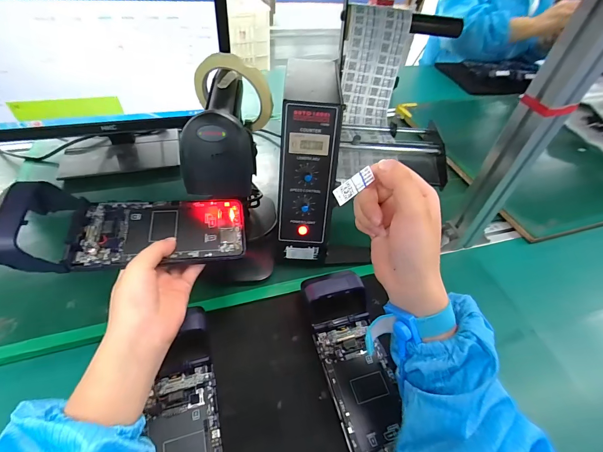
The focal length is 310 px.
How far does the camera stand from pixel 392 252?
0.788 feet

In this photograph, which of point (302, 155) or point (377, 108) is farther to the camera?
point (377, 108)

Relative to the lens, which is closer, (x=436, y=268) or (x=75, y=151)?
(x=436, y=268)

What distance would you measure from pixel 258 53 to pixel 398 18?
3.542 ft

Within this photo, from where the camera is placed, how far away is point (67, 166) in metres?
0.59

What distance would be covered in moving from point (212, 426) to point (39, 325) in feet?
0.86

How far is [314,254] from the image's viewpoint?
452mm

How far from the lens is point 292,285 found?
0.45 m

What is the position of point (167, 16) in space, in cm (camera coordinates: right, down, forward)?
(-19.3, -30.1, 45.1)

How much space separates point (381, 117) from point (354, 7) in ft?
0.48

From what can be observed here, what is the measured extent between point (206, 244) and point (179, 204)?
62 millimetres

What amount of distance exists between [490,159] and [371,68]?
0.21 metres

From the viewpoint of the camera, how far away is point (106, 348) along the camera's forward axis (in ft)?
0.84

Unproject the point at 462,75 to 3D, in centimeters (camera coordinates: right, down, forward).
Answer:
(58.9, -55.3, 114.9)

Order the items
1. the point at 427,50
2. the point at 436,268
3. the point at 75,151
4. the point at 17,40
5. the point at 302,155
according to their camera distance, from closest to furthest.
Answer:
the point at 436,268 → the point at 302,155 → the point at 17,40 → the point at 75,151 → the point at 427,50

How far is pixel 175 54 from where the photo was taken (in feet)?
1.60

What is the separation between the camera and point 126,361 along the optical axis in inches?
9.94

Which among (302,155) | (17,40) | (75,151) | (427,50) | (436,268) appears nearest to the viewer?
(436,268)

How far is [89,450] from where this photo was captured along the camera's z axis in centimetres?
21.5

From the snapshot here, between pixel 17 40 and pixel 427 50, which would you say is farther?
pixel 427 50

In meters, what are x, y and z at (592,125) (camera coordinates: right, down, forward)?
(0.818, -0.284, 0.882)

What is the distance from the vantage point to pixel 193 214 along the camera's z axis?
1.140 ft

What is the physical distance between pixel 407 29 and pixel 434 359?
1.335ft
